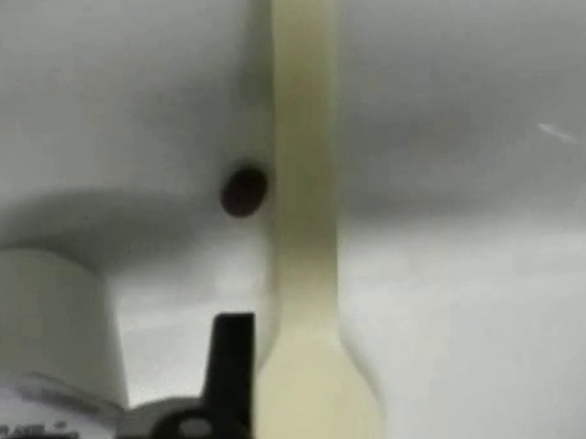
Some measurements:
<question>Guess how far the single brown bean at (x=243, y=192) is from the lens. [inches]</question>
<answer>approx. 7.1 inches</answer>
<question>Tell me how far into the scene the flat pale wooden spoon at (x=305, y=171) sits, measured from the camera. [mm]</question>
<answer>approx. 181 millimeters</answer>
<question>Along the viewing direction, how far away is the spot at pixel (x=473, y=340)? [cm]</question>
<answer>approx. 21.3 centimeters</answer>
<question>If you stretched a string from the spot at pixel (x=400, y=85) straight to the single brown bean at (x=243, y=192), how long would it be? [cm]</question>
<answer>approx. 3.6 centimeters</answer>
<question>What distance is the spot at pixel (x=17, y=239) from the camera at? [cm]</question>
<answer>approx. 18.0 centimeters</answer>
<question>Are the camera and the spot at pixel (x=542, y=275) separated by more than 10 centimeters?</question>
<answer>yes</answer>
